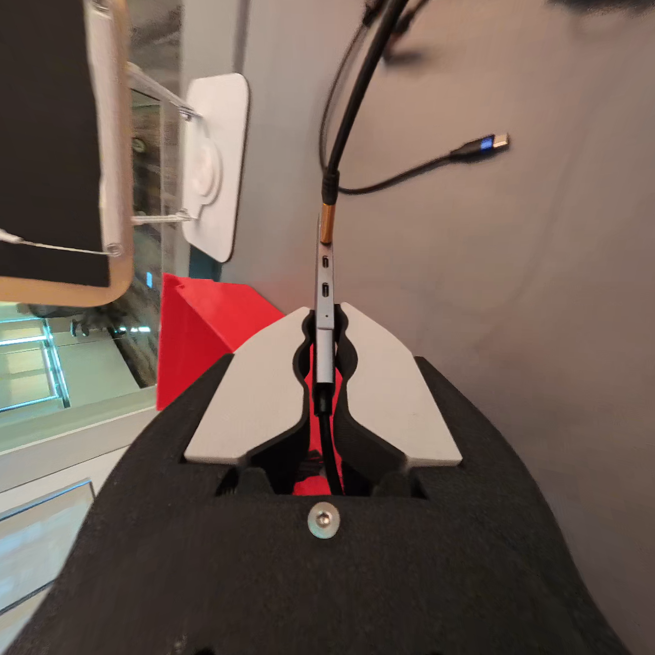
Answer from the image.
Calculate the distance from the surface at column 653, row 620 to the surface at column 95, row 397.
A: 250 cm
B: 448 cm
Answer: B
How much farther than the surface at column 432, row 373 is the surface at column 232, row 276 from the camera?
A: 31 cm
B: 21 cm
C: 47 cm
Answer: A
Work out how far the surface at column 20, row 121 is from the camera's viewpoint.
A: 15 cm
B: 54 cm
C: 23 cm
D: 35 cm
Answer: C
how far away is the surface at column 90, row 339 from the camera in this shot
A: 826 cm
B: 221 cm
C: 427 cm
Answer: C
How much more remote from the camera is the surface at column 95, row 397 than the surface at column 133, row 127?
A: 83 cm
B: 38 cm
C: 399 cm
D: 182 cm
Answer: A
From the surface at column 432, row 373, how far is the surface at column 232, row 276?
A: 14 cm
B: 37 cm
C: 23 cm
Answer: B
